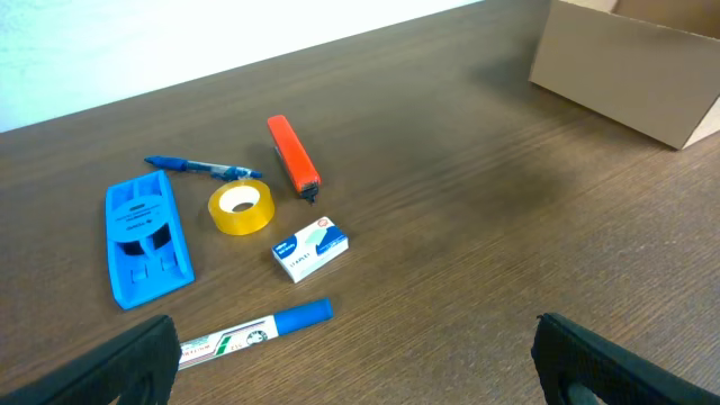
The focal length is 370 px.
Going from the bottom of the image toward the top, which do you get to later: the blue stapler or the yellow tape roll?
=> the yellow tape roll
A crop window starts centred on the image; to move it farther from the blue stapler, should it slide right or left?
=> right
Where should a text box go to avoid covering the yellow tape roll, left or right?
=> right
